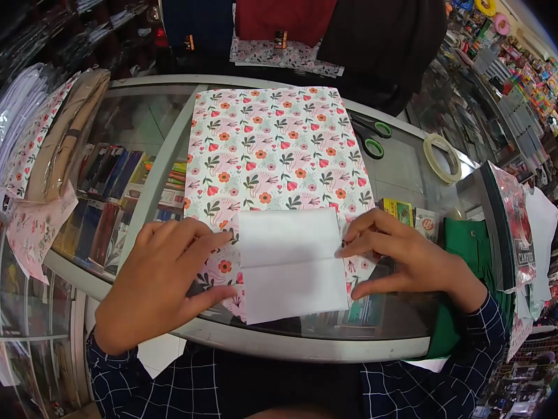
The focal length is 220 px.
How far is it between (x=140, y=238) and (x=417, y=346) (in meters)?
0.339

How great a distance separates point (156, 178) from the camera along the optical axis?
23.4cm

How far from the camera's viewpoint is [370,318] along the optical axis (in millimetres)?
388

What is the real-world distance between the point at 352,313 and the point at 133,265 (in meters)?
0.406

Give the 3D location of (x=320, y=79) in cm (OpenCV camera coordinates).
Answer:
(37.3, -114.2, 161.8)

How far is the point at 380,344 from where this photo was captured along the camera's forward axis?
0.626ft

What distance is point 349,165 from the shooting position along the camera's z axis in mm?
262

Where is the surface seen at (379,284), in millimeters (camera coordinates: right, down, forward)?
(105, 76, 195)

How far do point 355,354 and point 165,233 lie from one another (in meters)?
0.229

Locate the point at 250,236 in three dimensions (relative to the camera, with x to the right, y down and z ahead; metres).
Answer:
(-0.030, 0.028, 0.220)

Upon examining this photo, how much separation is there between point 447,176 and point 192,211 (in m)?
0.403

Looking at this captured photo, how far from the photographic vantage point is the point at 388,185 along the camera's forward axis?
63.65 inches

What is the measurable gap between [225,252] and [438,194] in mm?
1850

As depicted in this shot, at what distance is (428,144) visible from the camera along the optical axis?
0.298 metres

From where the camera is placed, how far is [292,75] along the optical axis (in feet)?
4.885

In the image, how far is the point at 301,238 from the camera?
0.735ft

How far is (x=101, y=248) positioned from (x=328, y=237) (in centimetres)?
49.6

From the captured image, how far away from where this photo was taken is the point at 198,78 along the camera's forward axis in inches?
11.93
